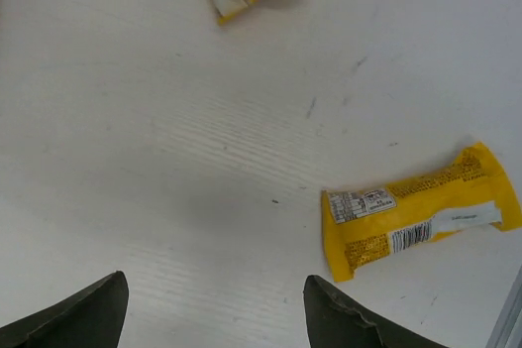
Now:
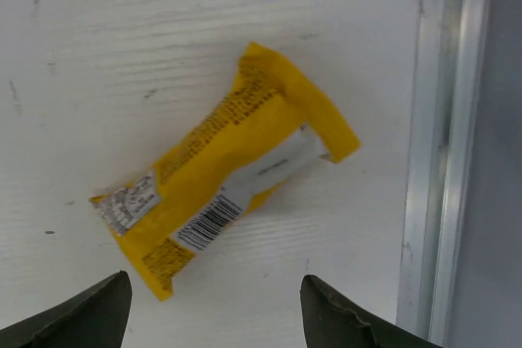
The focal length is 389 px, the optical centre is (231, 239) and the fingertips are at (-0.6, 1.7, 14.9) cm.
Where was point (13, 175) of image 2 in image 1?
[276, 153]
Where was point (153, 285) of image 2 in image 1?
[337, 266]
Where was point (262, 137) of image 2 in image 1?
[475, 195]
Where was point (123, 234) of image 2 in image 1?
[347, 220]
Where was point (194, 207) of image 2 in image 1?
[413, 220]
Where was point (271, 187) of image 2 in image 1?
[452, 231]
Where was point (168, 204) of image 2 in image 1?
[400, 211]
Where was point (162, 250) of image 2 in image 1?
[376, 240]
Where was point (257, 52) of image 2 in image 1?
[480, 148]
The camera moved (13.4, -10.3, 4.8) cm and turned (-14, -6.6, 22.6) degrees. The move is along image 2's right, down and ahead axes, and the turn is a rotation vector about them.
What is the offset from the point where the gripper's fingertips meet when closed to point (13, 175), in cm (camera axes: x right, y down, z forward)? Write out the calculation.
Same point in image 1: (276, 153)
Lens distortion: small
Corrected for the turn = (276, 153) rotated by (14, 6.6, -22.6) degrees = (267, 24)
Parallax in x = 267 − 13 = 254 px
Pixels from centre = 267 − 231 = 36 px
Depth = (focal length × move right − pixels from centre × move ahead) / parallax = (389 × 13.4 − 36 × 4.8) / 254 = (5212.6 − 172.8) / 254 = 5039.8 / 254 = 19.8 cm
Right of the camera = (x − centre x) × depth / focal length = (13 − 231) × 19.8 / 389 = -11.1 cm
Down from the camera = (y − centre y) × depth / focal length = (175 − 239) × 19.8 / 389 = -3.3 cm
From the fingertips = (right, down, depth) − fingertips = (-11.1, -3.3, 19.8) − (-0.6, 1.7, 14.9) = (-10.5, -5.0, 4.9) cm
Between the fingers? no
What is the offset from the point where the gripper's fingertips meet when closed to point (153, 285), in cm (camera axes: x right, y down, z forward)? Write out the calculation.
Same point in image 1: (337, 266)
Lens distortion: small
Corrected for the turn = (337, 266) rotated by (14, 6.6, -22.6) degrees = (373, 116)
Parallax in x = 373 − 153 = 220 px
Pixels from centre = 373 − 231 = 142 px
Depth = (focal length × move right − pixels from centre × move ahead) / parallax = (389 × 13.4 − 142 × 4.8) / 220 = (5212.6 − 681.6) / 220 = 4531 / 220 = 20.6 cm
Right of the camera = (x − centre x) × depth / focal length = (153 − 231) × 20.6 / 389 = -4.1 cm
Down from the camera = (y − centre y) × depth / focal length = (285 − 239) × 20.6 / 389 = 2.4 cm
From the fingertips = (right, down, depth) − fingertips = (-4.1, 2.4, 20.6) − (-0.6, 1.7, 14.9) = (-3.5, 0.7, 5.7) cm
Between the fingers? no
